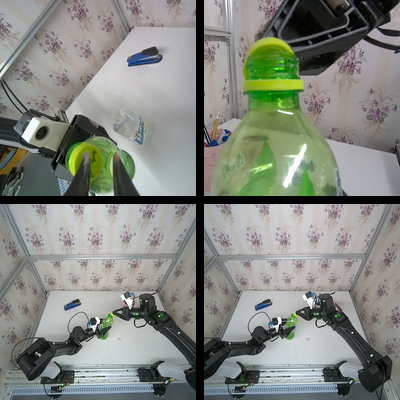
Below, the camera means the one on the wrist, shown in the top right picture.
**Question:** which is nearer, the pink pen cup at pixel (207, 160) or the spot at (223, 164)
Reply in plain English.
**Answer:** Of the pink pen cup at pixel (207, 160) and the spot at (223, 164), the shallower in depth is the spot at (223, 164).

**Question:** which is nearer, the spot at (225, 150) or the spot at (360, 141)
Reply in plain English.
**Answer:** Of the spot at (225, 150) and the spot at (360, 141), the shallower in depth is the spot at (225, 150).

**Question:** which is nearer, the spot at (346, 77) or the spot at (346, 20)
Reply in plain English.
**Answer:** Of the spot at (346, 77) and the spot at (346, 20), the shallower in depth is the spot at (346, 20).

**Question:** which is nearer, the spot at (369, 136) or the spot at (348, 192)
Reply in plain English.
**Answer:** Of the spot at (369, 136) and the spot at (348, 192), the shallower in depth is the spot at (348, 192).

